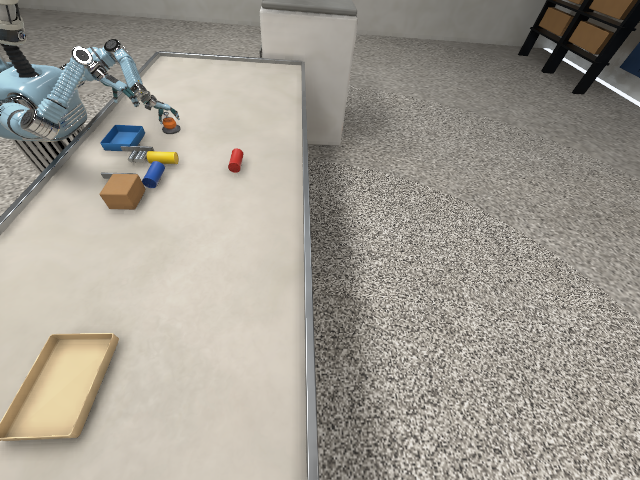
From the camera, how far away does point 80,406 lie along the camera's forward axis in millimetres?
769

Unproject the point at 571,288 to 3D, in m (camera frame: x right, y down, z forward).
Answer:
(1.921, 0.371, 2.171)

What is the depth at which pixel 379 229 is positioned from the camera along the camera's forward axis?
241.9 centimetres

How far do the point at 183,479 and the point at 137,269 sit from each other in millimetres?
691

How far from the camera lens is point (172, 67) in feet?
7.41

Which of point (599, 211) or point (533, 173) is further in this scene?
point (533, 173)

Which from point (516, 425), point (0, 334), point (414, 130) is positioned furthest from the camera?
point (414, 130)

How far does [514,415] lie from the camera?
5.177 ft

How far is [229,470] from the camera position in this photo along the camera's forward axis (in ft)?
2.33

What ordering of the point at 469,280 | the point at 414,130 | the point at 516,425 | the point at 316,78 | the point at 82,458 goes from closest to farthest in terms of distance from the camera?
the point at 82,458 < the point at 516,425 < the point at 469,280 < the point at 316,78 < the point at 414,130

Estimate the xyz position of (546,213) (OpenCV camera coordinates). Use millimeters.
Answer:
(2170, -254, 2722)

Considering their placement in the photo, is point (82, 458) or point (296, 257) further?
point (296, 257)

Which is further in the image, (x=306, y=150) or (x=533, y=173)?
(x=533, y=173)

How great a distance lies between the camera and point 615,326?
198.8cm

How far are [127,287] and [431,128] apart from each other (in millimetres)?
3732

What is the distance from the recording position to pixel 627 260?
2.40 m

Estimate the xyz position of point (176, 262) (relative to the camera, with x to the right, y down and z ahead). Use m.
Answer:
(-0.551, 0.086, 1.090)

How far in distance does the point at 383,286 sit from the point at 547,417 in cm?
114.2

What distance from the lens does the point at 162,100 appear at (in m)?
1.90

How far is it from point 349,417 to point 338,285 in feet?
2.65

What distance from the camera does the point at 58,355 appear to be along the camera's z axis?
0.85 meters

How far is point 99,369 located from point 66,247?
573 mm

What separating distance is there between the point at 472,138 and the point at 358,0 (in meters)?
4.28
